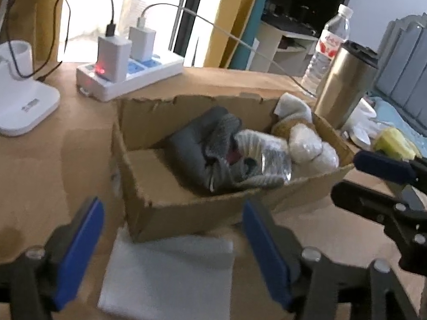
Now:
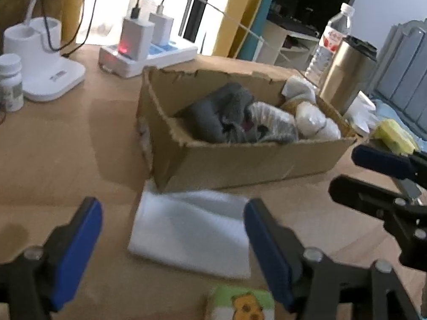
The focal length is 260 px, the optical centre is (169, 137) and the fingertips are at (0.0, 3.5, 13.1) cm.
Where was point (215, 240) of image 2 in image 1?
[192, 292]
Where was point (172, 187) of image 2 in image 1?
[145, 238]
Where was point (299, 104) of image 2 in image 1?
[294, 126]
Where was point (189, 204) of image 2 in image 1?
[164, 254]
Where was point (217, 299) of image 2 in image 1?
out of view
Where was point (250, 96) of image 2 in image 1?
[237, 123]
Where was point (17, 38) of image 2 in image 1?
out of view
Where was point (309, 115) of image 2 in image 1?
[303, 141]
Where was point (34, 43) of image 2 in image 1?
[2, 73]
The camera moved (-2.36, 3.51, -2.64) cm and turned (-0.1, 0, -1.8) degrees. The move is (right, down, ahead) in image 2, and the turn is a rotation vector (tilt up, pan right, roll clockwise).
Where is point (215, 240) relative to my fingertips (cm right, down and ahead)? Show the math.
Match in image 1: (192, 292)
Lens distortion: too large to triangulate
Estimated depth ≈ 20.3 cm
Right of the camera ≈ 3.8 cm
Down from the camera ≈ 8.6 cm
From the fingertips = (right, down, depth) - fingertips = (3.8, 8.6, 20.3) - (0.0, 3.5, 13.1) = (3.8, 5.1, 7.2) cm
If I closed now, would that point be between the fingertips? no
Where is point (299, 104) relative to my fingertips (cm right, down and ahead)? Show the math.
Match in image 1: (294, 126)
Lens distortion: too large to triangulate
Estimated depth ≈ 31.0 cm
Right of the camera ≈ 17.1 cm
Down from the camera ≈ -4.4 cm
From the fingertips = (right, down, depth) - fingertips = (17.1, -4.4, 31.0) - (0.0, 3.5, 13.1) = (17.1, -7.9, 17.9) cm
If I closed now, would that point be between the fingertips? no
